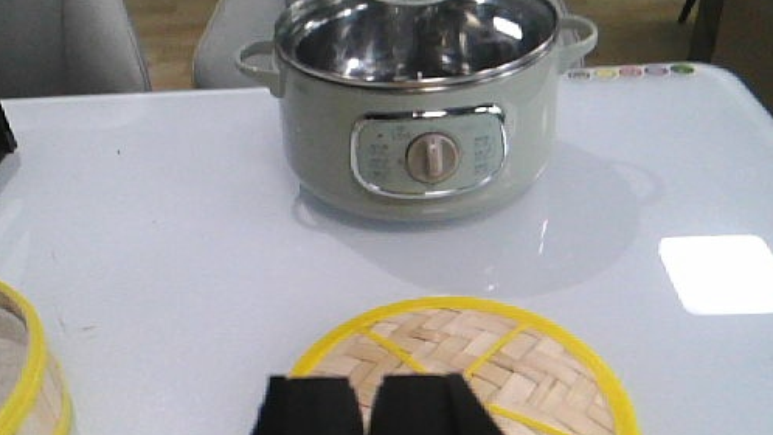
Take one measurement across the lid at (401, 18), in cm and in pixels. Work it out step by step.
Physical span: about 23.6 cm
Endpoints: (280, 18), (556, 18)
Apparent span = 556 - 280 = 276 px
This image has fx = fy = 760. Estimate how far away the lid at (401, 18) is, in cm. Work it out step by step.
Distance = focal length * physical span / apparent span = 760 * 23.6 / 276 = 65.0 cm
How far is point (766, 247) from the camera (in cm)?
60.2
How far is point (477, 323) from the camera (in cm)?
51.7
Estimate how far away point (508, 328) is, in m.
0.513
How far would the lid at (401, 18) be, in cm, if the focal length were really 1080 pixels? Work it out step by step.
Distance = focal length * physical span / apparent span = 1080 * 23.6 / 276 = 92.3 cm
